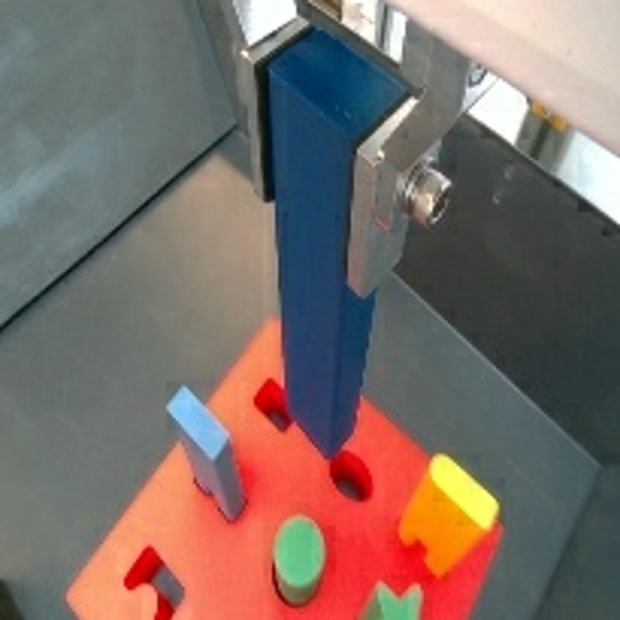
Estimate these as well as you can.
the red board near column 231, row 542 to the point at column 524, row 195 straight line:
31.2 cm
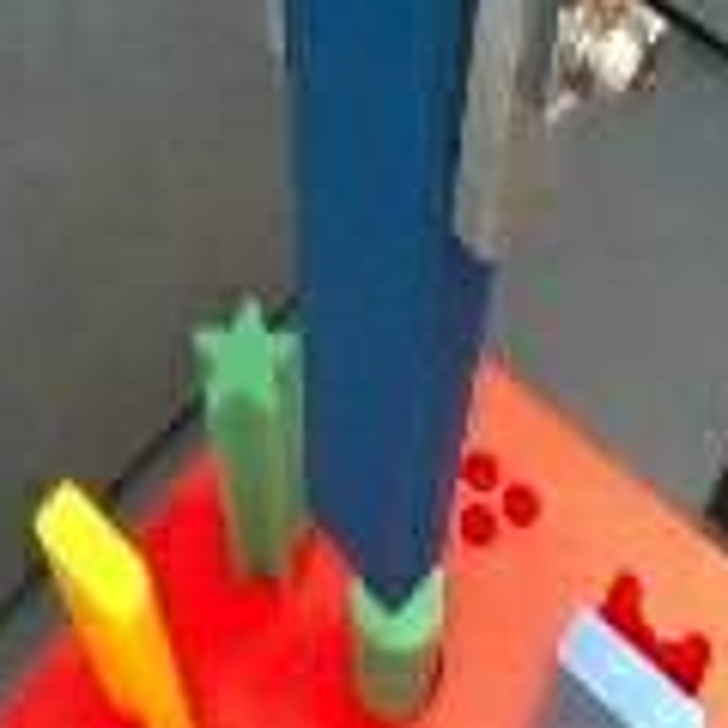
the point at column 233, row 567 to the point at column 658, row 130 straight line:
34.3 cm
